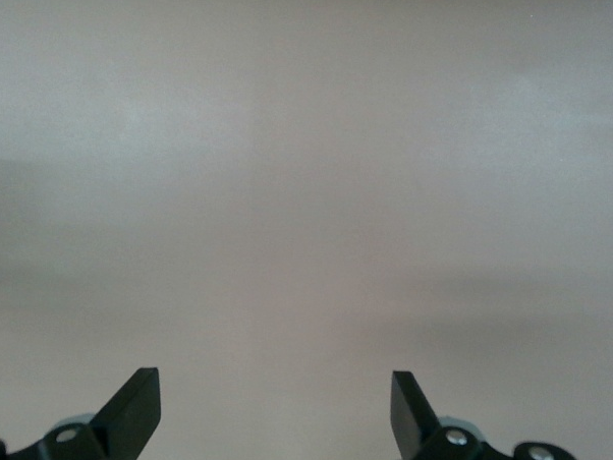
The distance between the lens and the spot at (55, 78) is 53.4cm.
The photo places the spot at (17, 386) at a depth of 58.6cm.
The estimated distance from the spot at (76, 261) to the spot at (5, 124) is 21.0cm.
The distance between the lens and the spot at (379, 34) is 52.1cm.
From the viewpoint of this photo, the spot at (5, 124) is 54.2cm away.
